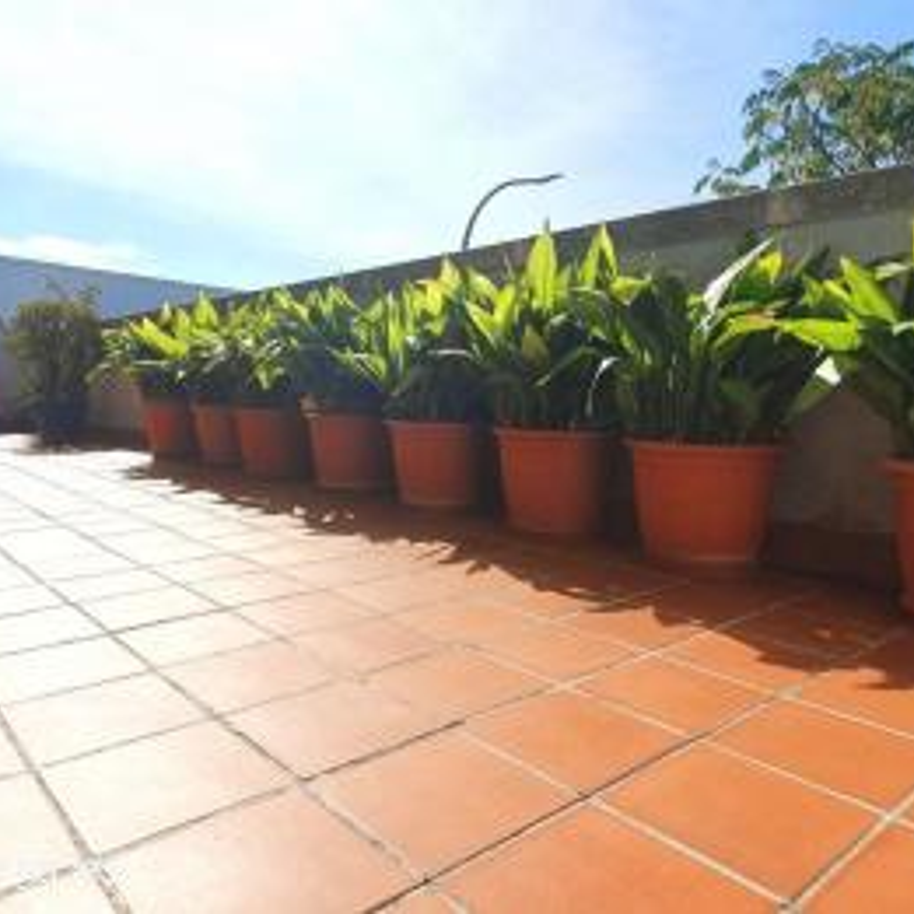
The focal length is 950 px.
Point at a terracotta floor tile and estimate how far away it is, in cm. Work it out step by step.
Position in the image: (597, 873)
Opposite edges: (457, 873), (772, 908)
Size in pixels = sqrt((772 - 457)^2 + (908 - 873)^2) = 317 px
Actual size: about 27.4 cm
Depth = focal length * actual size / size in pixels = 950 * 27.4 / 317 = 82.1 cm
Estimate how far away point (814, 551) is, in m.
1.734
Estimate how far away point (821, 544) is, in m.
1.724
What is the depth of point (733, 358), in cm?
165.5
